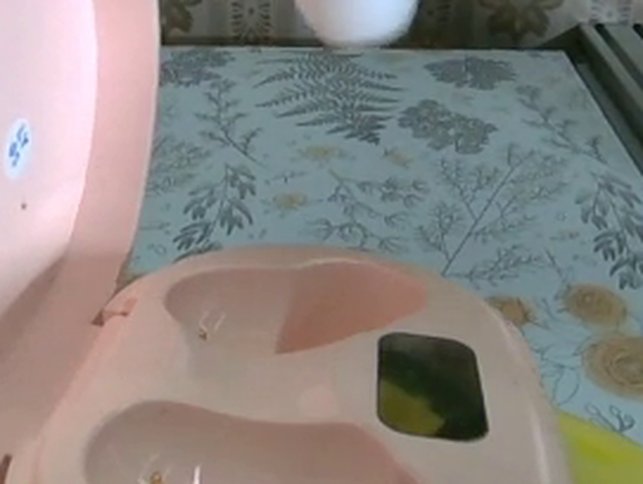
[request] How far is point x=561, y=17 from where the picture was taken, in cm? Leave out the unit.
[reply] 71.8
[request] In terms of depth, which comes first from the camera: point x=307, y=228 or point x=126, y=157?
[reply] point x=126, y=157
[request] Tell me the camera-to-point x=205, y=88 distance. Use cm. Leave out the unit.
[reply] 60.4
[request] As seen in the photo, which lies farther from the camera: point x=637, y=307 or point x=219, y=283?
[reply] point x=637, y=307
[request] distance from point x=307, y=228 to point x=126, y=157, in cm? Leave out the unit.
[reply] 36.9
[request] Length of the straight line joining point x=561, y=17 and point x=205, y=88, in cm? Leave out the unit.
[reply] 29.8
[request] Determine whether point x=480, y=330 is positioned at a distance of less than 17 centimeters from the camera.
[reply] yes
